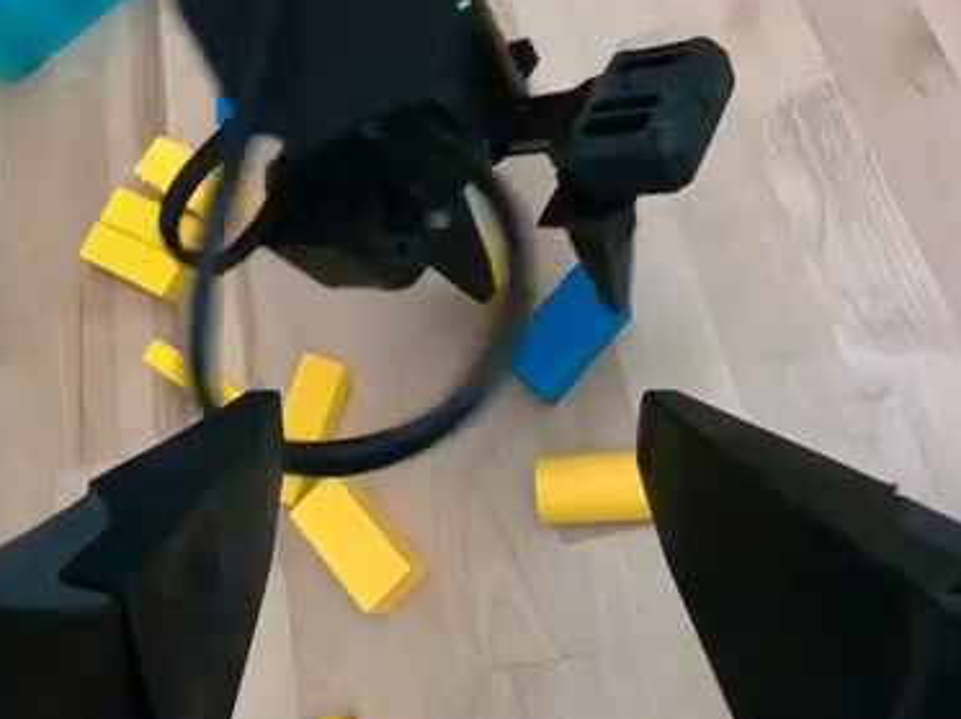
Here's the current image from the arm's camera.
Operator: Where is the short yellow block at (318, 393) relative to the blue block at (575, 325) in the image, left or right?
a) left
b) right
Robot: a)
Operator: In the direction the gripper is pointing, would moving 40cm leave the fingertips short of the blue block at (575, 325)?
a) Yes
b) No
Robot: b)
